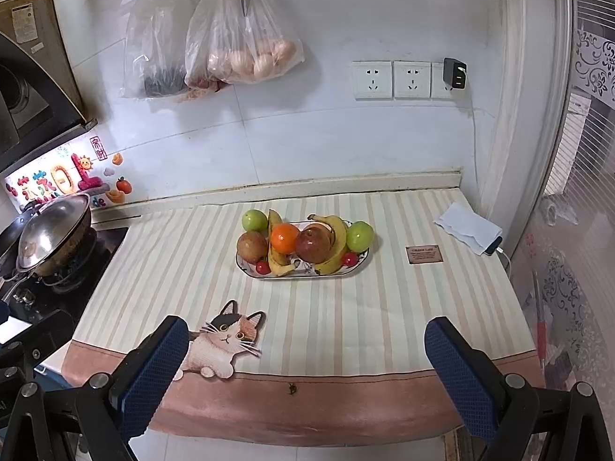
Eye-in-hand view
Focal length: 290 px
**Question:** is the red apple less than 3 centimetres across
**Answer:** nope

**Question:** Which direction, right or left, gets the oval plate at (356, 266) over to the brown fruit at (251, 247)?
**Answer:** left

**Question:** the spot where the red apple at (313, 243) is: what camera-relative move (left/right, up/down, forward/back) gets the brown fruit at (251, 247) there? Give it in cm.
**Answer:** 12.2 centimetres right / 0.9 centimetres up / 5.7 centimetres back

